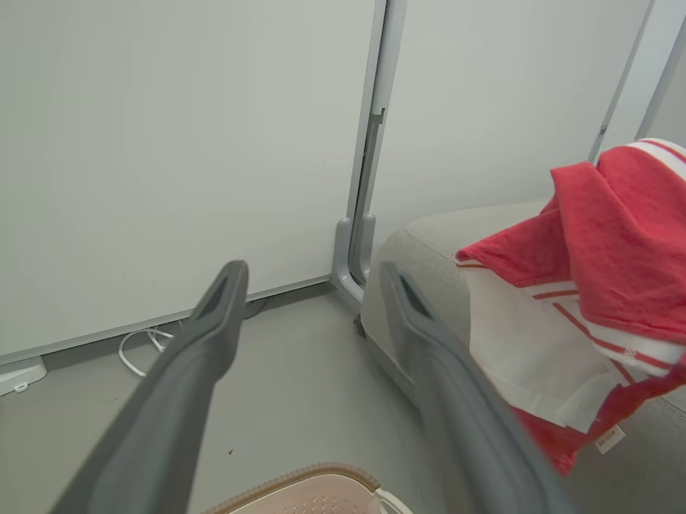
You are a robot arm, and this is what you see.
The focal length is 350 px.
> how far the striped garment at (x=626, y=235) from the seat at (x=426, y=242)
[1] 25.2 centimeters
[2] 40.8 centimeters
2
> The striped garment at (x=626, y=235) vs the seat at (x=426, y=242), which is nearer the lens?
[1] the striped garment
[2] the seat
1
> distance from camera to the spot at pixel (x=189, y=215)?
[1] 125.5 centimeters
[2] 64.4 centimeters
2
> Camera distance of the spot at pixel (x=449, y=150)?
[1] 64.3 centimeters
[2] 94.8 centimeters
2
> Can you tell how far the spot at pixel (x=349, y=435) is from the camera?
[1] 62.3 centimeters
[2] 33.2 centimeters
1
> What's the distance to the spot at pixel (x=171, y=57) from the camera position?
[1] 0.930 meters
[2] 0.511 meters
2
